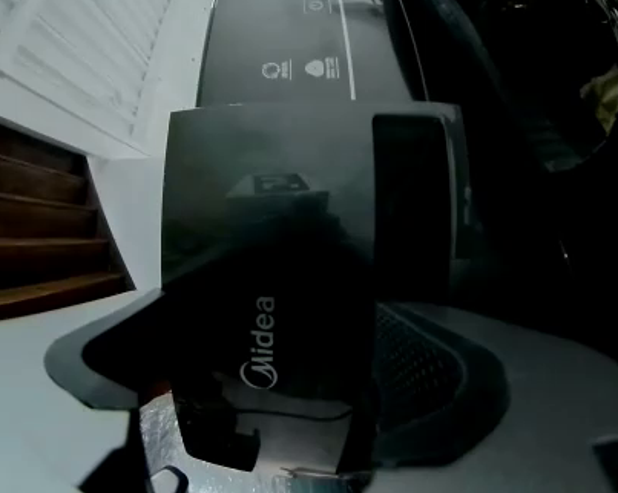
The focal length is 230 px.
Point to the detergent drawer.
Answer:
(264, 351)

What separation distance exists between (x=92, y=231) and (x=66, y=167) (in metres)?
0.575

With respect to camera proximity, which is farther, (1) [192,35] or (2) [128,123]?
(1) [192,35]

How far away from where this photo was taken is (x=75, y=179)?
3.754 feet

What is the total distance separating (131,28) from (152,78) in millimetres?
659

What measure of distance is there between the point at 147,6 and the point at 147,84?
1.087m

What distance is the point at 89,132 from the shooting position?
113.8 cm

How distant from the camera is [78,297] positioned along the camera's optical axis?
3.144 ft

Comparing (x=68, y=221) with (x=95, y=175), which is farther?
(x=95, y=175)

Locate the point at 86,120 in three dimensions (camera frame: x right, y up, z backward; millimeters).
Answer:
(-1651, 855, -1077)

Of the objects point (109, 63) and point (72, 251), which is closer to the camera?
point (72, 251)

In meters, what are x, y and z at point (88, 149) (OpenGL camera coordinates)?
(-1.659, 0.646, -1.172)

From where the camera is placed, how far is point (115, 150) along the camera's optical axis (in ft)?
4.839

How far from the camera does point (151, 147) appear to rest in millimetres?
2088

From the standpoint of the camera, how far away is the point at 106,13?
93.6cm

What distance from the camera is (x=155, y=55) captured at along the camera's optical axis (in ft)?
6.033

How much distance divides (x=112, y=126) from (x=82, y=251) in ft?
4.677

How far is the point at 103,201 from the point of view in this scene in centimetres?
135.3
